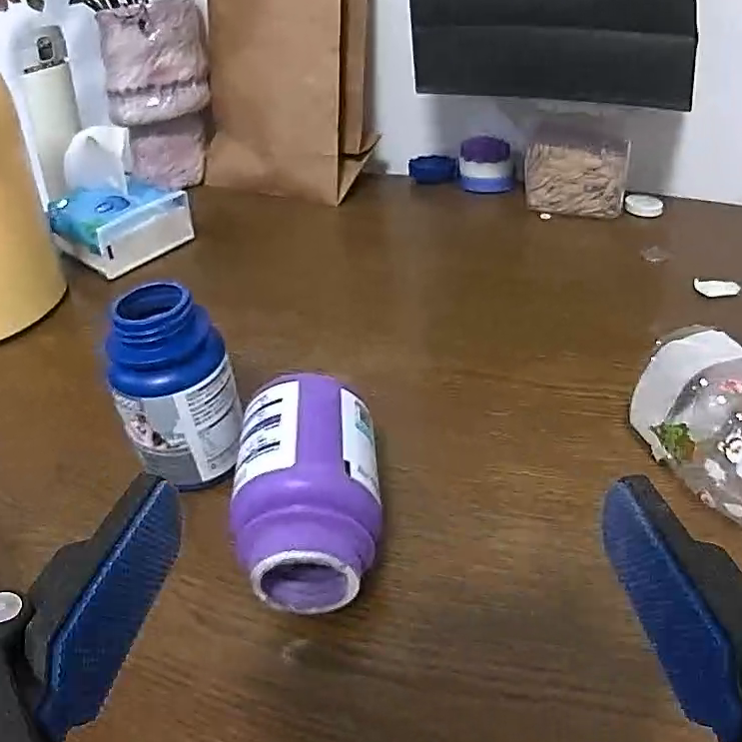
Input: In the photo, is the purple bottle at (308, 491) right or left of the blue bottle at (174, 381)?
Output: Right
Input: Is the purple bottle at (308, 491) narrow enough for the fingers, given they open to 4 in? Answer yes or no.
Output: Yes
